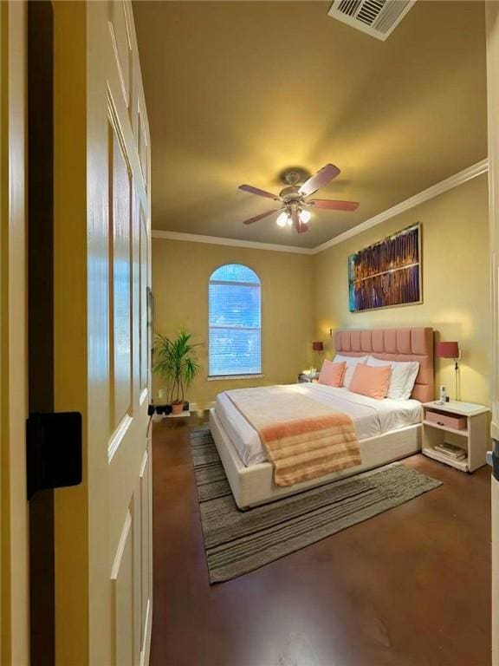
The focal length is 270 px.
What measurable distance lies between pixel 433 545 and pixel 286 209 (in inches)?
117

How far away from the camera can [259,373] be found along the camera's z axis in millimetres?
5039

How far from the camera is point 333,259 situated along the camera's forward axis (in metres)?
4.92

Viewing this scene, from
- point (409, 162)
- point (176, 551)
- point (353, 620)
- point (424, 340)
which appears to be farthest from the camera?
point (424, 340)

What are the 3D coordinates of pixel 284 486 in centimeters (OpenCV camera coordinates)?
(27, 117, 205)

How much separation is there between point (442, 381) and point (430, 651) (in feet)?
8.25

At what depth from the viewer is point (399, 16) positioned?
141 centimetres

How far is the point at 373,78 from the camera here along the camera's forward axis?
1.77m

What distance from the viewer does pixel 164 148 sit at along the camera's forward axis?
7.99 ft

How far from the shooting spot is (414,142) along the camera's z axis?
92.9 inches

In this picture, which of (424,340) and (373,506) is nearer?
(373,506)

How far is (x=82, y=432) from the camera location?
36 centimetres

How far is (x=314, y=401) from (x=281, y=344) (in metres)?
2.40

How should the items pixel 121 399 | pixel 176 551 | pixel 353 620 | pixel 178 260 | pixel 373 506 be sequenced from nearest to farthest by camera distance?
1. pixel 121 399
2. pixel 353 620
3. pixel 176 551
4. pixel 373 506
5. pixel 178 260

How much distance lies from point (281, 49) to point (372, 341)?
3.31 meters

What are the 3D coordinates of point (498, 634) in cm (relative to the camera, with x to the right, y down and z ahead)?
(64, 78, 70)

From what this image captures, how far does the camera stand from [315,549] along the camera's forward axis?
1638 mm

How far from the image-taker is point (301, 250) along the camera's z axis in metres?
5.34

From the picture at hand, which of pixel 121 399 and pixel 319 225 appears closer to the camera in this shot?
pixel 121 399

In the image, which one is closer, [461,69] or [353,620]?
[353,620]

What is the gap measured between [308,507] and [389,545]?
54 centimetres

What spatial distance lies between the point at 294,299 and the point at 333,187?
96.9 inches

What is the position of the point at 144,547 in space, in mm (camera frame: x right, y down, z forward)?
(-380, 775, 976)
